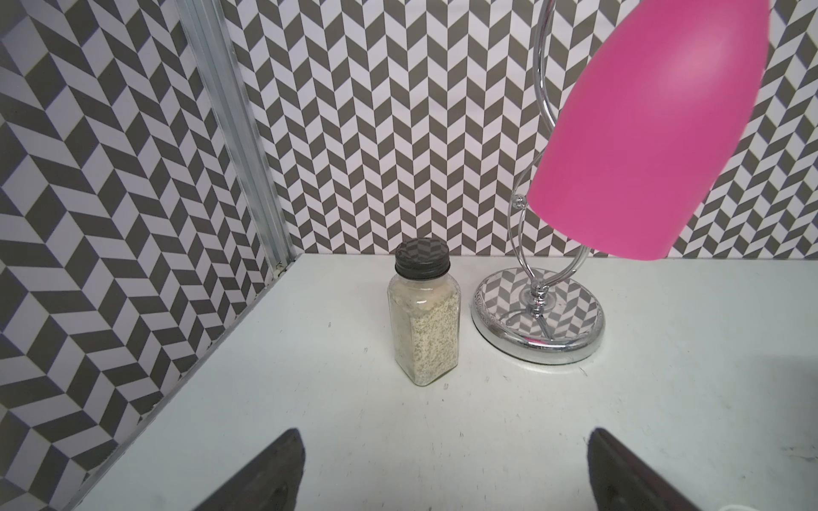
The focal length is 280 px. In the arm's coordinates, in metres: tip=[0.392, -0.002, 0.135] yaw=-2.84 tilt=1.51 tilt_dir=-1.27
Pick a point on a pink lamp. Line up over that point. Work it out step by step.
Pink lamp: at (538, 327)
Going straight down, the gripper lands: below the image
Offset right in the image: about 0.112 m
Offset up in the image: about 0.168 m
Image right, in the arm's axes = (cos(yaw), sin(yaw)) = (cos(-2.84), sin(-2.84)) = (-0.955, -0.297)
Image up, in the arm's axes = (-sin(yaw), cos(yaw)) = (0.297, -0.955)
Move = offset right * image right + offset up * image up = 0.112 * (-0.955, -0.297) + 0.168 * (0.297, -0.955) = (-0.057, -0.194) m
Target = tip + move = (0.392, -0.002) + (-0.057, -0.194) = (0.335, -0.196) m
Length of the move = sqrt((-0.057)^2 + (-0.194)^2) = 0.202 m
Already lined up (within 0.02 m)? 0.202 >= 0.02, so no
